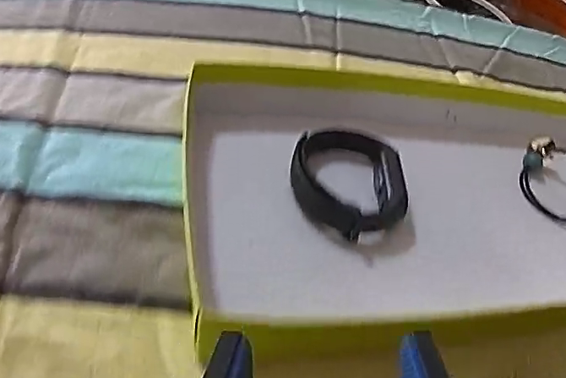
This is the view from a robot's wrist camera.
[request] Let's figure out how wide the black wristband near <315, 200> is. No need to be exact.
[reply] 2 in.
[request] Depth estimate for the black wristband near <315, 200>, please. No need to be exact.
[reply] 9 in.
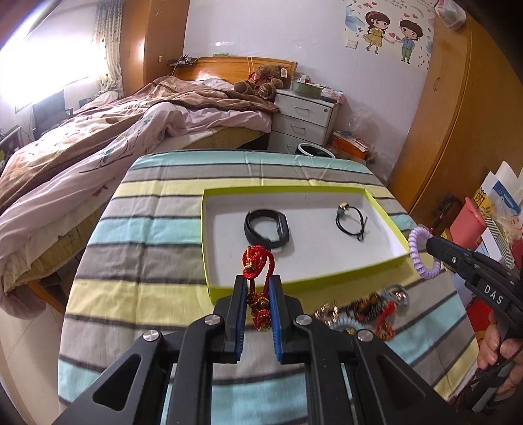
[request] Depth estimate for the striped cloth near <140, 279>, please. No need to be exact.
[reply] 7 in.
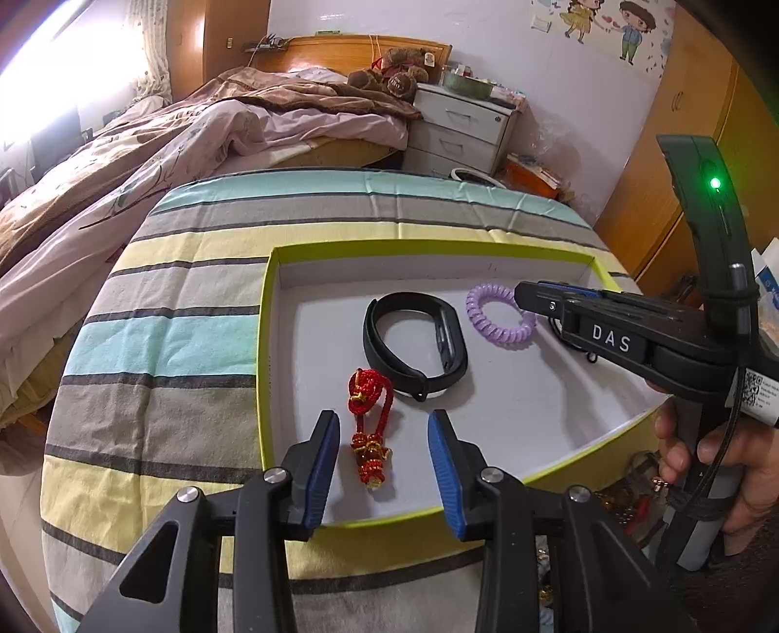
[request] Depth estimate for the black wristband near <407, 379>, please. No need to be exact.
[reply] 6 in.
